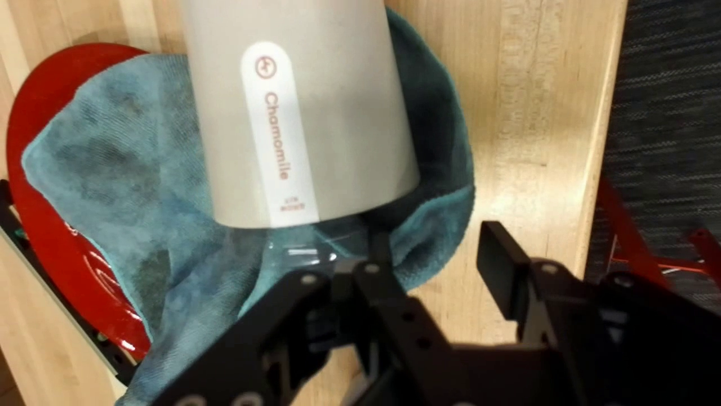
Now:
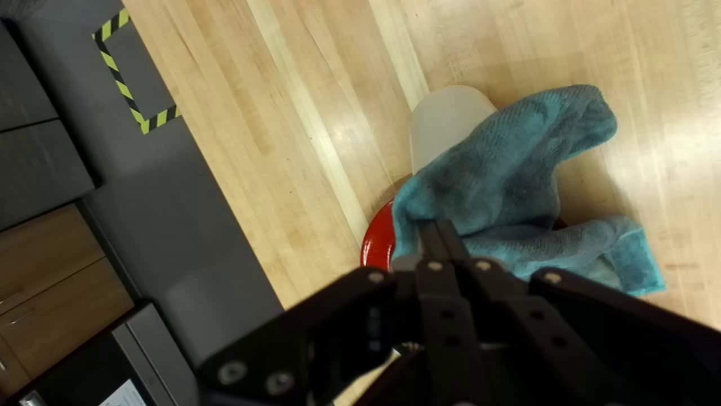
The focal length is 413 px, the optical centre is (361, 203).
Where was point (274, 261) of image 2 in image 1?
out of view
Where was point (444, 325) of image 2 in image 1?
on the gripper
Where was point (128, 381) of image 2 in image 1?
out of view
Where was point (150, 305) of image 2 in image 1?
out of view
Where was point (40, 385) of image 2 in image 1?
out of view
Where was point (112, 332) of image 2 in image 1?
out of view
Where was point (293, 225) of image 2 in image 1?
out of view
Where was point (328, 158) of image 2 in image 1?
out of view
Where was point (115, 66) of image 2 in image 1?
out of view
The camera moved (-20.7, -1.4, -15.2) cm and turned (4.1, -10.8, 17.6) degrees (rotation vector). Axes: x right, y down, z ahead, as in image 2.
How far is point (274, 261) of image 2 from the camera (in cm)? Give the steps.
In image 1: out of view, so can't triangulate
Depth ≈ 62.0 cm
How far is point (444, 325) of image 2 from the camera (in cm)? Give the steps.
In image 1: it moves with the camera, so can't triangulate
Depth ≈ 9.2 cm
